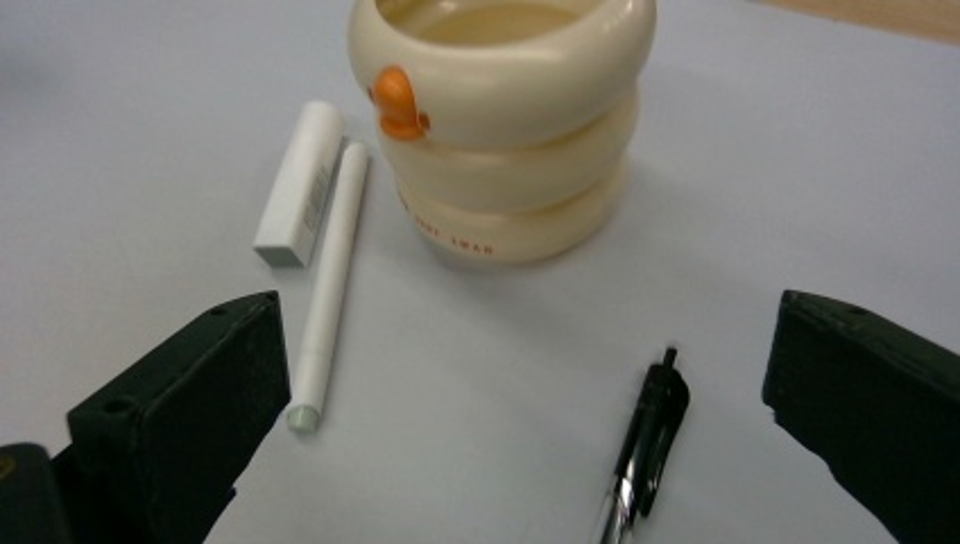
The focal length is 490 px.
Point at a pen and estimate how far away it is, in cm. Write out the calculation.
Location: (664, 393)
Edge pixels: (624, 442), (666, 456)
Apparent span = √((666 - 624)² + (456 - 442)²) = 44 px
Physical span ≈ 1.5 cm
Distance from the camera = focal length × physical span / apparent span = 490 × 1.5 / 44 = 16.7 cm
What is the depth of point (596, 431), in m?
0.174
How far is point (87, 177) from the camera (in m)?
0.279
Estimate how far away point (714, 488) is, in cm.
16.0
